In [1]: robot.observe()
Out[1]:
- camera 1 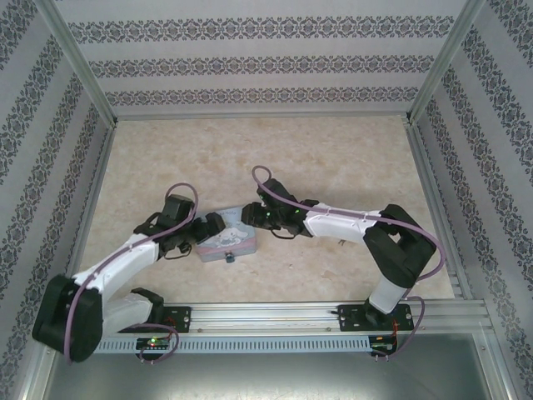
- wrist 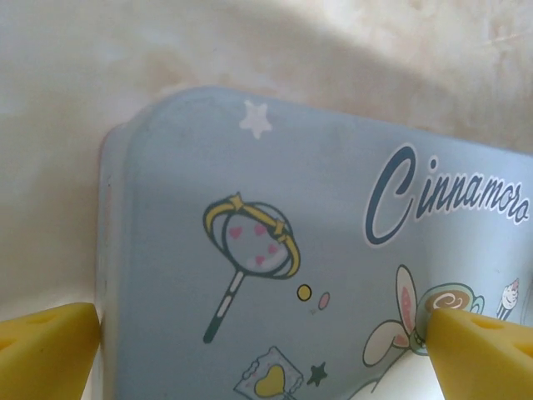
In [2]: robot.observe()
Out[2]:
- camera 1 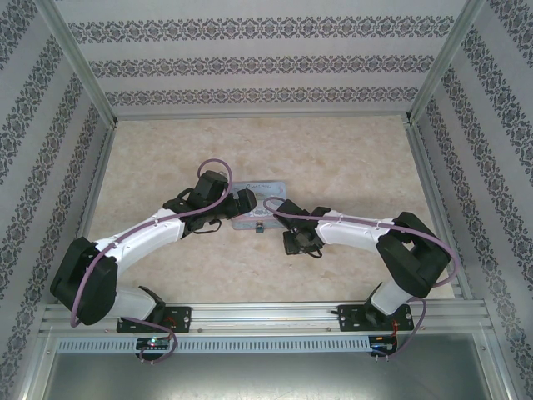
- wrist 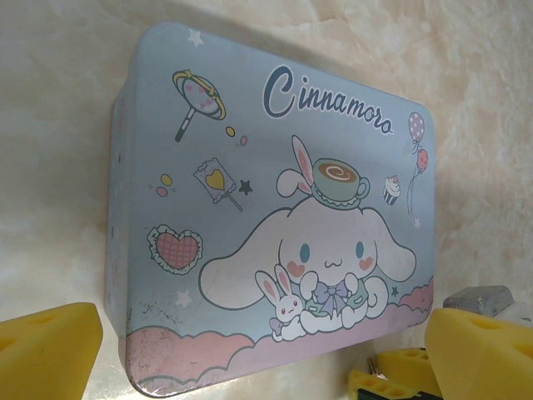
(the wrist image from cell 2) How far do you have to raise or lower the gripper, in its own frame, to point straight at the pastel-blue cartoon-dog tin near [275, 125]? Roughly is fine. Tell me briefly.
4 centimeters up relative to the gripper axis.
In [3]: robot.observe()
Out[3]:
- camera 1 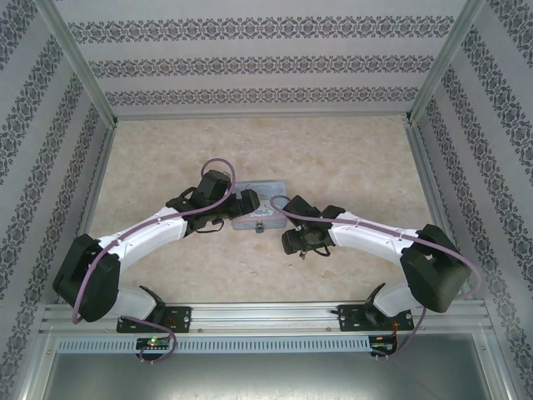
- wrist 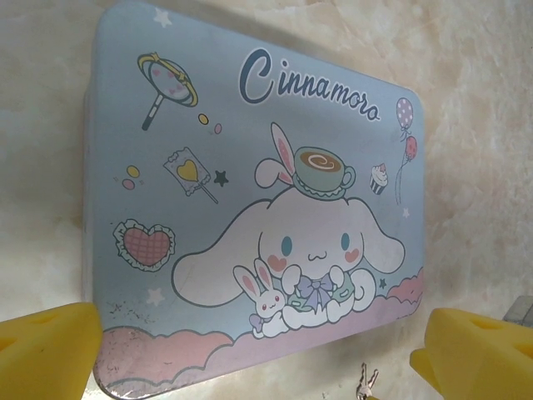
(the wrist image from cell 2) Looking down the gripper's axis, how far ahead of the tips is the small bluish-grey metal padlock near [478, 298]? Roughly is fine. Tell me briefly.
Roughly 7 centimeters ahead of the tips.
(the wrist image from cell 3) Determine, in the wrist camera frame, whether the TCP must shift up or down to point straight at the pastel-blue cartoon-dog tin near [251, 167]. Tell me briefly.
Up from the camera's view.
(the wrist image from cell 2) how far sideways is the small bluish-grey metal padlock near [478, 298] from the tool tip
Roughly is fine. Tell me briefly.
My estimate is 12 centimeters right.
